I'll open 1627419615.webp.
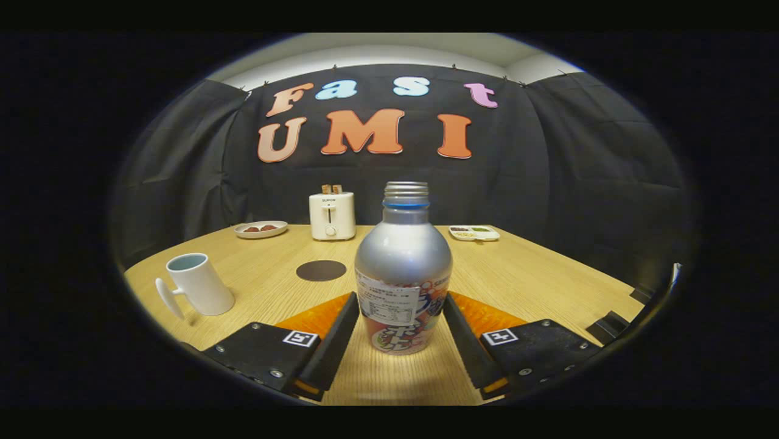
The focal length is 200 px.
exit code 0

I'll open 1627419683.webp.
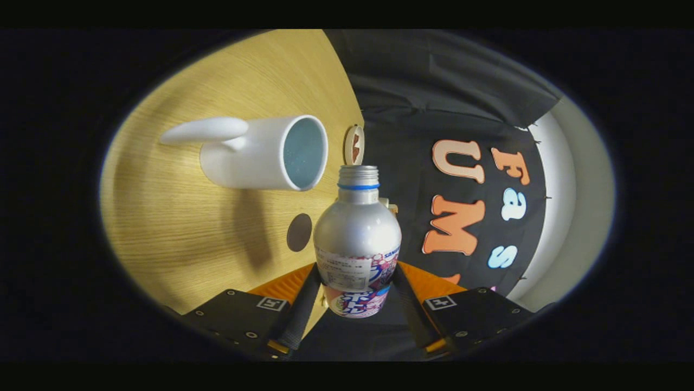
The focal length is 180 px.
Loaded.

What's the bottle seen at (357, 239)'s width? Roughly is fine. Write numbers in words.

Six centimetres

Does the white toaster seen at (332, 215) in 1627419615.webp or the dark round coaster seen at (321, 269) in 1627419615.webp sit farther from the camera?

The white toaster

